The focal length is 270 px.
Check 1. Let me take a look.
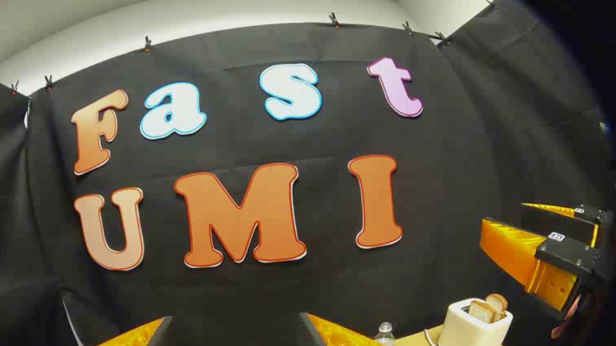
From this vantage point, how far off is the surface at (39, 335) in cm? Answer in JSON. {"result_cm": 35.5}
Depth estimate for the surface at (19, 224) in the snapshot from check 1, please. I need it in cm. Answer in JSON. {"result_cm": 49.1}
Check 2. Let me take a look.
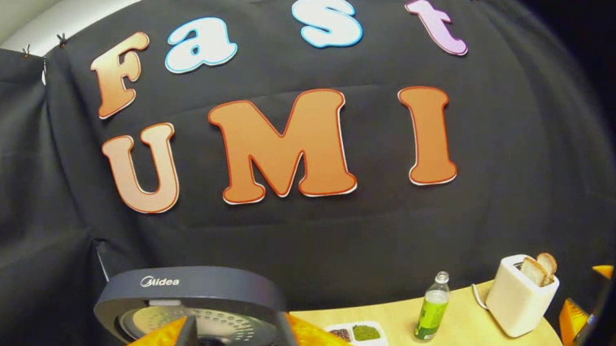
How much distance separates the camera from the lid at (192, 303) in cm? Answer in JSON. {"result_cm": 16.4}
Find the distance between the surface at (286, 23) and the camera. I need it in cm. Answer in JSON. {"result_cm": 66.5}
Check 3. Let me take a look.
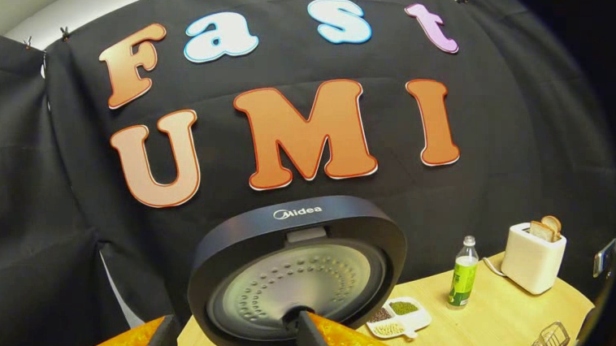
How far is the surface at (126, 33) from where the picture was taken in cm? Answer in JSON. {"result_cm": 67.4}
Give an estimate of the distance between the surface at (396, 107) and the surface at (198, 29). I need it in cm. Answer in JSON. {"result_cm": 67.5}
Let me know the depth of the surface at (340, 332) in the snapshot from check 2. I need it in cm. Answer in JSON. {"result_cm": 54.6}
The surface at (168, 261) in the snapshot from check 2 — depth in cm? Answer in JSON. {"result_cm": 73.9}
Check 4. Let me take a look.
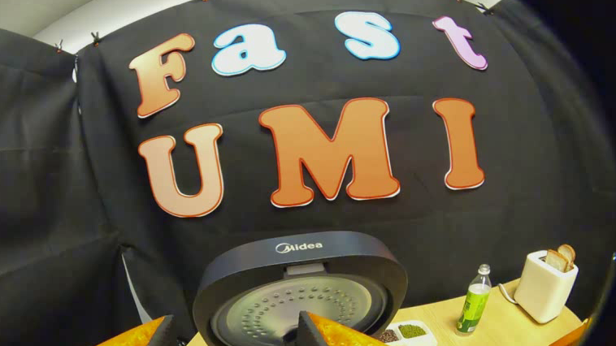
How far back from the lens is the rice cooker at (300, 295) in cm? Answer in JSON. {"result_cm": 23.8}
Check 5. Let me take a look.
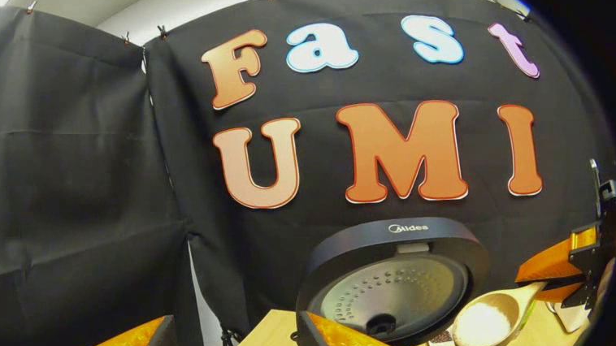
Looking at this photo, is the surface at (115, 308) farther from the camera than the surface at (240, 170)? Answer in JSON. {"result": false}
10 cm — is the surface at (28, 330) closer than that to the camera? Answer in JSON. {"result": false}
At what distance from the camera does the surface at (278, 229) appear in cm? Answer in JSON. {"result_cm": 85.0}
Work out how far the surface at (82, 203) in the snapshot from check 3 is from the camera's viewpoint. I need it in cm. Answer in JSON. {"result_cm": 67.9}
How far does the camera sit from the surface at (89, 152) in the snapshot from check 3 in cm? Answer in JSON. {"result_cm": 68.8}
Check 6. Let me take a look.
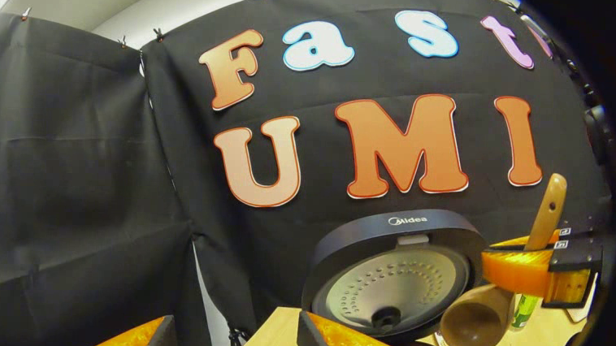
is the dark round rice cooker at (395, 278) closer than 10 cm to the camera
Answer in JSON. {"result": false}
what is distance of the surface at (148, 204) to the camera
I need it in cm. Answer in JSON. {"result_cm": 78.5}
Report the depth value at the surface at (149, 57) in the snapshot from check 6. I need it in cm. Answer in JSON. {"result_cm": 97.2}
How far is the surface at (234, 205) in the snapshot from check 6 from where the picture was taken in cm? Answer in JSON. {"result_cm": 94.1}
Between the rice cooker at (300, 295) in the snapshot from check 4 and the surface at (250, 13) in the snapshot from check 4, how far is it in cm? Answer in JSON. {"result_cm": 95.7}
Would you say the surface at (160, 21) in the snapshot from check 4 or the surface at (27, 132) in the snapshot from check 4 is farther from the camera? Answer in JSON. {"result": "surface at (160, 21) in the snapshot from check 4"}
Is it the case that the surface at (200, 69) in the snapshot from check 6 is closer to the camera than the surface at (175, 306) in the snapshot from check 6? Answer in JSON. {"result": false}
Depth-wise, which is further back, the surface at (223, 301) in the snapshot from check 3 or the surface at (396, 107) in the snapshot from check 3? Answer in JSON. {"result": "surface at (396, 107) in the snapshot from check 3"}
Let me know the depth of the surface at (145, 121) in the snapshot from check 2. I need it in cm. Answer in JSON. {"result_cm": 69.5}
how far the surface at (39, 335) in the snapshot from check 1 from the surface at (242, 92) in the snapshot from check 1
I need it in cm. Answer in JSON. {"result_cm": 128.1}
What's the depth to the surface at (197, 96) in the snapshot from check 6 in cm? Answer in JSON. {"result_cm": 93.2}
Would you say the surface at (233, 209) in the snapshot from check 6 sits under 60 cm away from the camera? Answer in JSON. {"result": false}
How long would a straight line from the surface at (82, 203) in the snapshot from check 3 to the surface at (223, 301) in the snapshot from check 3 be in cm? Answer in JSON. {"result_cm": 86.1}
